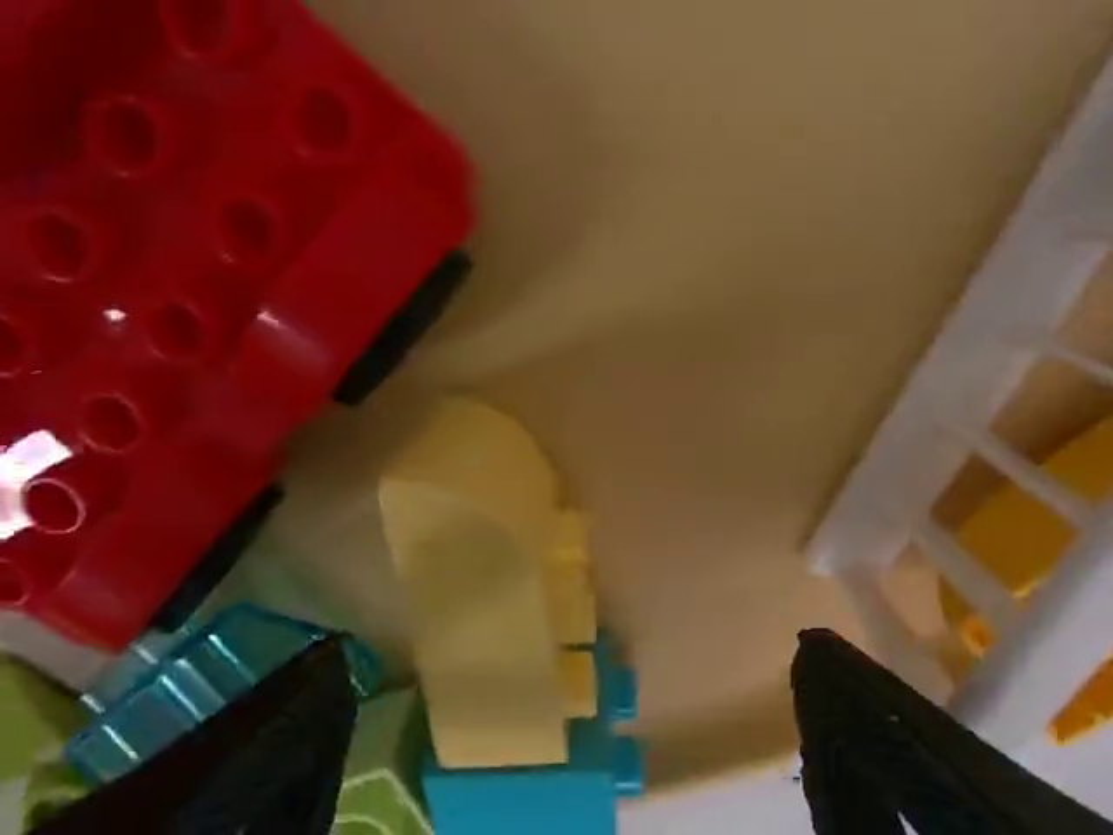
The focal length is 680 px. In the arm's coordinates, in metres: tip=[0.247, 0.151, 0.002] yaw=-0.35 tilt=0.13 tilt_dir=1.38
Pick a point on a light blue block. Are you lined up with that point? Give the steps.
Light blue block: at (176, 679)
Where the gripper would land: (575, 648)
Gap right in the image ≈ -0.067 m
Gap up in the image ≈ -0.013 m
Image right, in the arm's axes = (cos(yaw), sin(yaw)) = (cos(-0.35), sin(-0.35)) = (0.939, -0.343)
Image up, in the arm's axes = (-sin(yaw), cos(yaw)) = (0.343, 0.939)
Move = gap right × image right + gap up × image up = -0.067 × (0.939, -0.343) + (-0.013) × (0.343, 0.939) = (-0.067, 0.011) m
Target = tip + move = (0.247, 0.151) + (-0.067, 0.011) = (0.180, 0.162) m
Distance to move = √((-0.067)² + 0.011²) = 0.068 m
Lined up (within 0.02 m)? 0.068 ≥ 0.02, so no
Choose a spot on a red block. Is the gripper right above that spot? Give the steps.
Red block: at (226, 200)
Where the gripper would land: (575, 648)
Gap right in the image ≈ -0.041 m
Gap up in the image ≈ 0.063 m
Image right, in the arm's axes = (cos(yaw), sin(yaw)) = (cos(-0.35), sin(-0.35)) = (0.939, -0.343)
Image up, in the arm's axes = (-sin(yaw), cos(yaw)) = (0.343, 0.939)
Move = gap right × image right + gap up × image up = -0.041 × (0.939, -0.343) + 0.063 × (0.343, 0.939) = (-0.017, 0.073) m
Target = tip + move = (0.247, 0.151) + (-0.017, 0.073) = (0.230, 0.224) m
Distance to move = √((-0.017)² + 0.073²) = 0.075 m
Lined up (within 0.02 m)? 0.075 ≥ 0.02, so no
